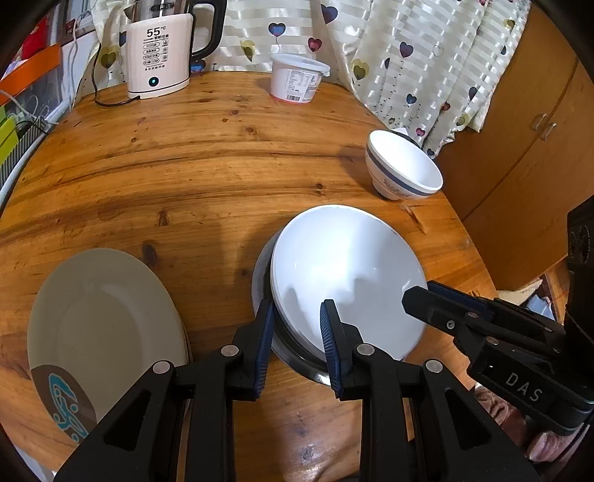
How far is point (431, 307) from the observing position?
0.373 ft

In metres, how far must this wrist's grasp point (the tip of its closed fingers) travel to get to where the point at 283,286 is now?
0.015

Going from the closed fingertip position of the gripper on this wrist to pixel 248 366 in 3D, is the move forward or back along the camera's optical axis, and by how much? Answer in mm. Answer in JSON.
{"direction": "back", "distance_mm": 57}

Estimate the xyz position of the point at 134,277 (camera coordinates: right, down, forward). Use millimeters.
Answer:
(-107, 19, 124)

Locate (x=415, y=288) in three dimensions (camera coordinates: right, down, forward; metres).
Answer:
(0.075, 0.025, 0.127)

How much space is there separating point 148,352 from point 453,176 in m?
1.142

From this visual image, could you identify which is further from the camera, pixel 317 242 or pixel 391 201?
pixel 391 201

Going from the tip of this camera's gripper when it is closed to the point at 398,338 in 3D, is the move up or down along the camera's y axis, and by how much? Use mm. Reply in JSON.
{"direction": "down", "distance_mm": 27}

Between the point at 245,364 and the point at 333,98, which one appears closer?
the point at 245,364

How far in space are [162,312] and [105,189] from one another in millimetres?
182

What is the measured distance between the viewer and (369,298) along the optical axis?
0.170m

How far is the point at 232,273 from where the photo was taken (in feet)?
0.591

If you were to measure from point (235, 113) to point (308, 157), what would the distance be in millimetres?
152

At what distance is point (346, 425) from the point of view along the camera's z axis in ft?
0.438

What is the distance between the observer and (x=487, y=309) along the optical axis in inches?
4.28

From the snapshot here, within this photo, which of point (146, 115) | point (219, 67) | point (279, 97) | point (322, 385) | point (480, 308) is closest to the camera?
point (480, 308)

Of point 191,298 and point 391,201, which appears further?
point 391,201

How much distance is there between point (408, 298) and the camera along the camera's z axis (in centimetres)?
12.9

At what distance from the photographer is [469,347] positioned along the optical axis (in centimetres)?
7.6

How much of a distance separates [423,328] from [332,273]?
0.269ft

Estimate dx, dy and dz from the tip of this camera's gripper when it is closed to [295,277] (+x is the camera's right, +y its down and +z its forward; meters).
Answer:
(0.000, -0.015, 0.023)

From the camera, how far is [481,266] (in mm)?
273

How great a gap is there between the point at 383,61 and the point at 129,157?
27.84 inches

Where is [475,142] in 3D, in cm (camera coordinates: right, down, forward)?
(76.7, -45.4, 66.3)

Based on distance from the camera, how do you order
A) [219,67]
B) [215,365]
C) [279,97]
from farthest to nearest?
1. [219,67]
2. [279,97]
3. [215,365]

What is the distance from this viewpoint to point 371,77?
21.55 inches

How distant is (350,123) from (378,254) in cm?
33.3
